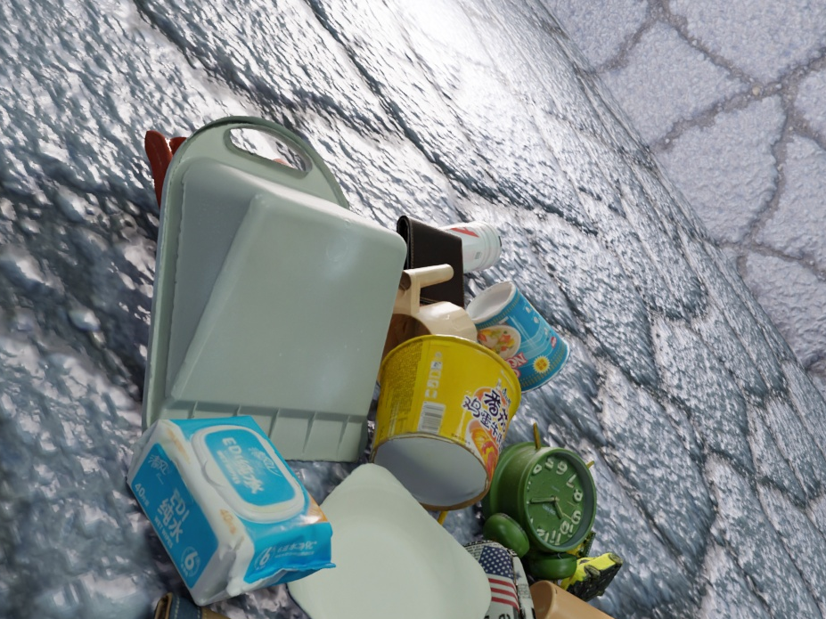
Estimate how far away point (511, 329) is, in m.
0.924
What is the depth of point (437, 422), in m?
0.693
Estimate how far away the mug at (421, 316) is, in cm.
84.8
